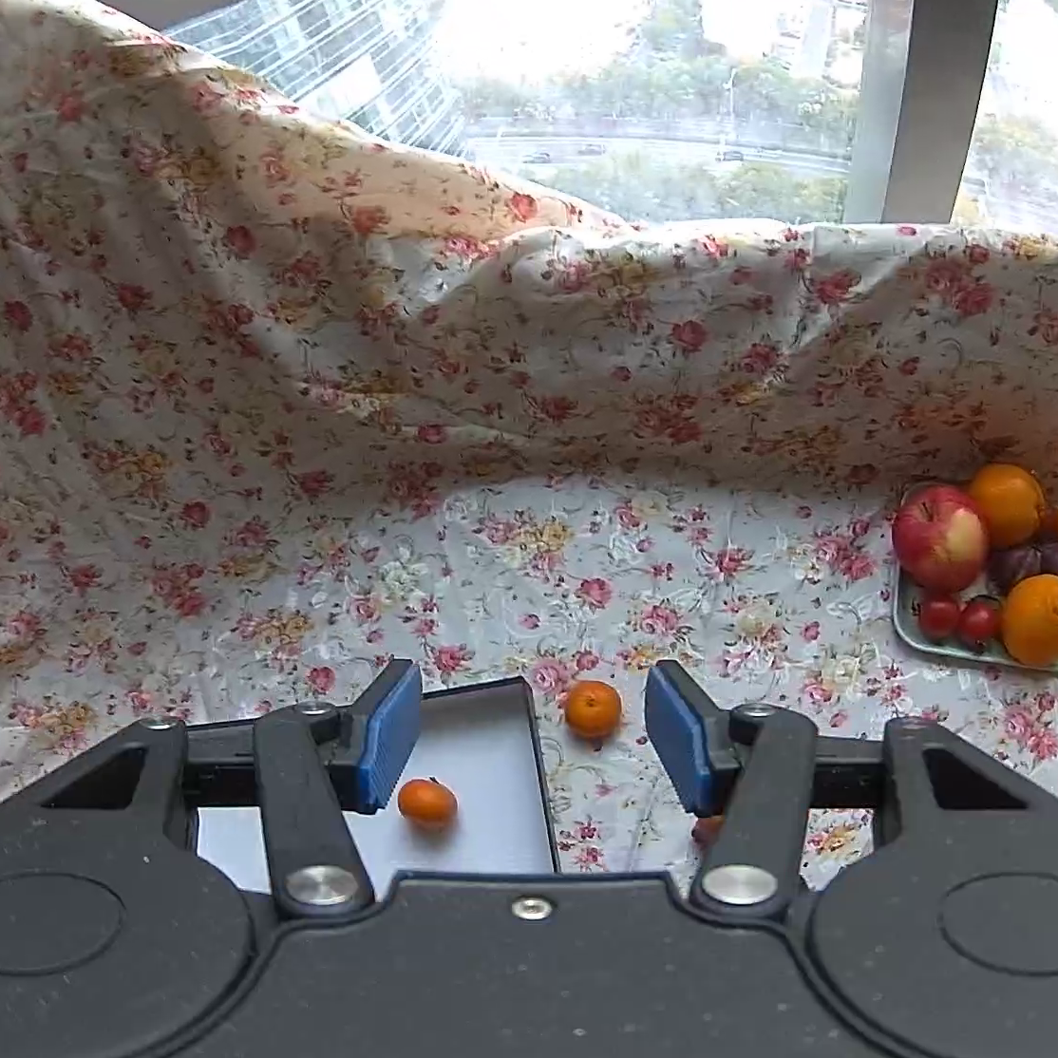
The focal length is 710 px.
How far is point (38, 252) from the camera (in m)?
0.407
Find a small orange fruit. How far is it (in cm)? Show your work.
Pixel: (593, 708)
Opposite edges: (592, 680), (592, 739)
Size in pixels = 739 - 680 = 59 px
True size ≈ 4.3 cm
Distance = focal length × true size / size in pixels = 710 × 4.3 / 59 = 51.7 cm
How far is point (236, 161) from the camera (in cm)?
42.9
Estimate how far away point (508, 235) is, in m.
0.518
